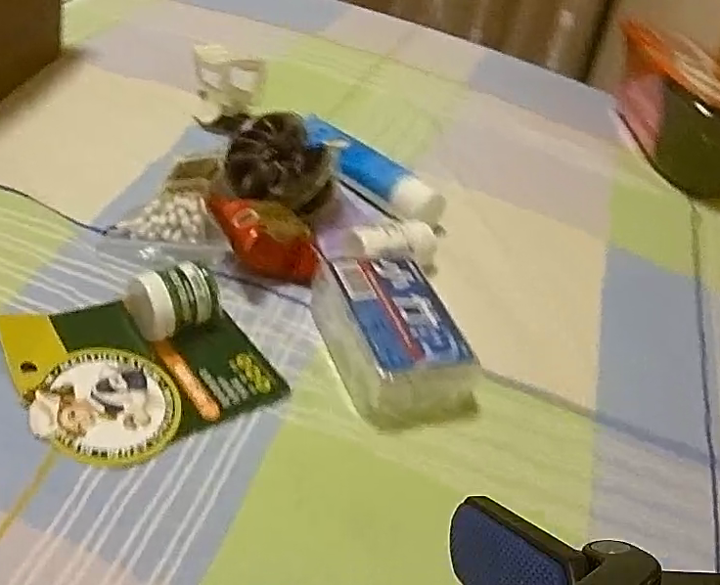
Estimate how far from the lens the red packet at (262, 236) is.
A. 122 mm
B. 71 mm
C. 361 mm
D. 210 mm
C
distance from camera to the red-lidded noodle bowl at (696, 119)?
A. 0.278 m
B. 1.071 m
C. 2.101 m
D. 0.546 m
D
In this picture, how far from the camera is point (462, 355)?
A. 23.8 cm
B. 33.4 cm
B
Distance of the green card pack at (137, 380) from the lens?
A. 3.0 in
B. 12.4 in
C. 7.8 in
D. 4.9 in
B
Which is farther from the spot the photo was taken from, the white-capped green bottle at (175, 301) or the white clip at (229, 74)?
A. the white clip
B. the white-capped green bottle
A
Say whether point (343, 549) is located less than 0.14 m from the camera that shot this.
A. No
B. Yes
A
